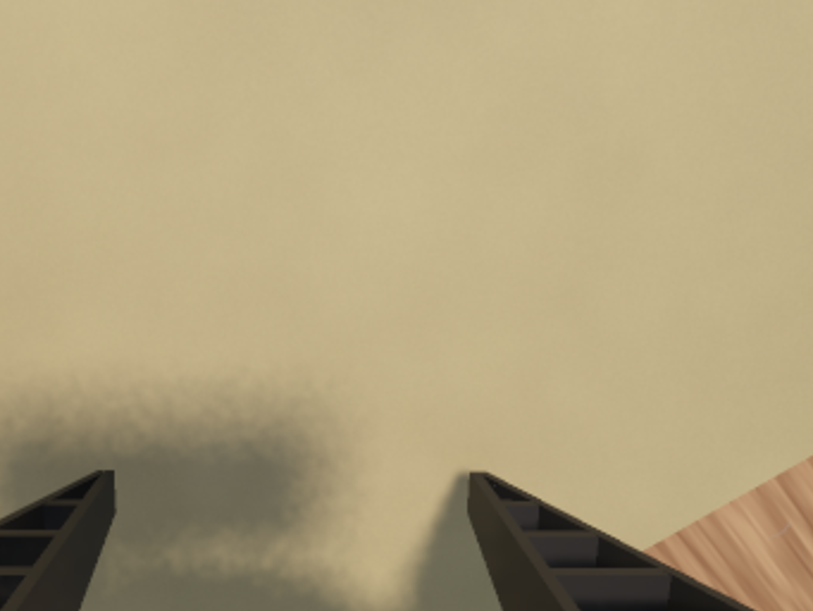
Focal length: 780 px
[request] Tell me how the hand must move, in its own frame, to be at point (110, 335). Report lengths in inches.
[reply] left 1.3 / up 1.2 / forward 0.2
